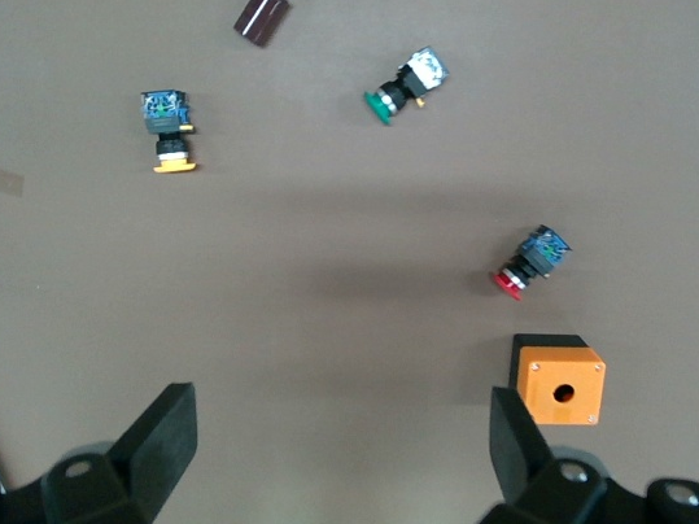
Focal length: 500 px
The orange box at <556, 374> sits 40.3cm from the gripper's fingertips.
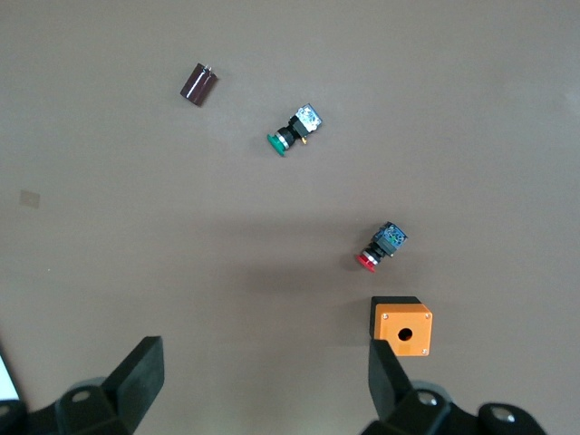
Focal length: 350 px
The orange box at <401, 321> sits 41.2cm from the gripper's fingertips.
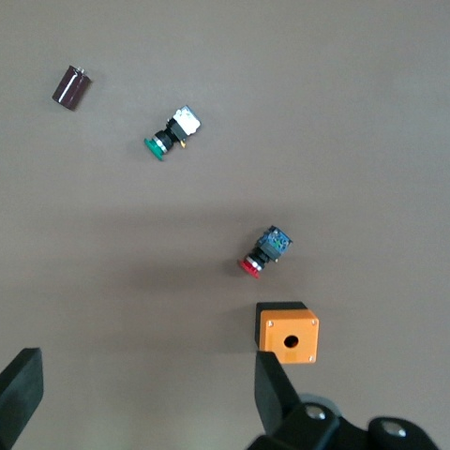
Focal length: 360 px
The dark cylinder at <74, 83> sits 42.8cm from the gripper's fingertips.
